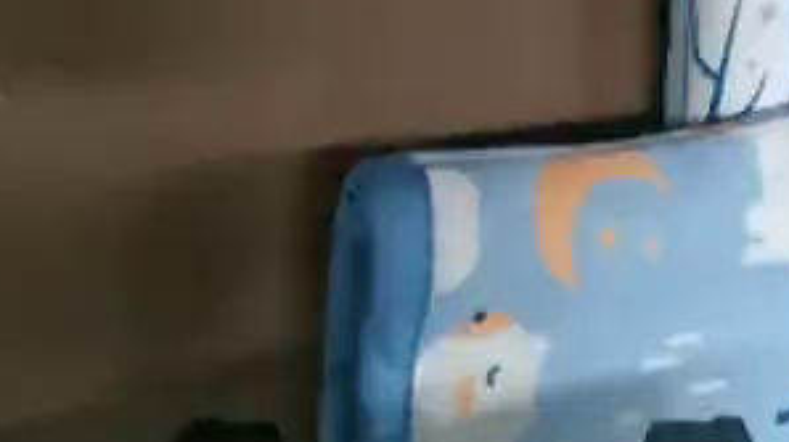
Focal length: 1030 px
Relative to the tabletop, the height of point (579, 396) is 0.034m.
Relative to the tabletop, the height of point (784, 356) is 0.036m.
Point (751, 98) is 0.019m above the tabletop.
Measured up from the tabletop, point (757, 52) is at 0.020m.
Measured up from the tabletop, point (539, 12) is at 0.000m.
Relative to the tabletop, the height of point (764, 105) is 0.019m.
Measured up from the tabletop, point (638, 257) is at 0.034m.
